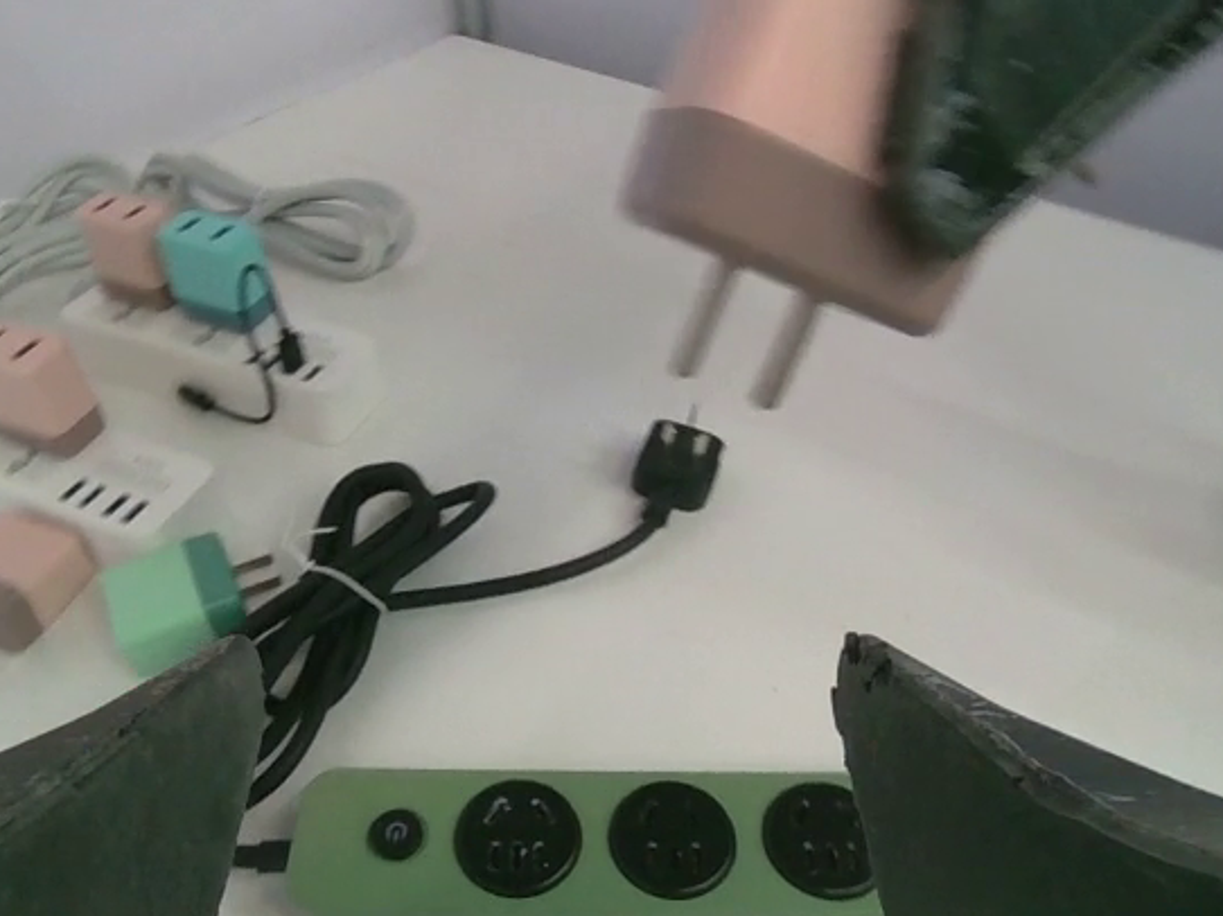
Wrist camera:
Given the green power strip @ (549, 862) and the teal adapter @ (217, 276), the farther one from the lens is the teal adapter.
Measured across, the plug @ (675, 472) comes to 3.3 centimetres.
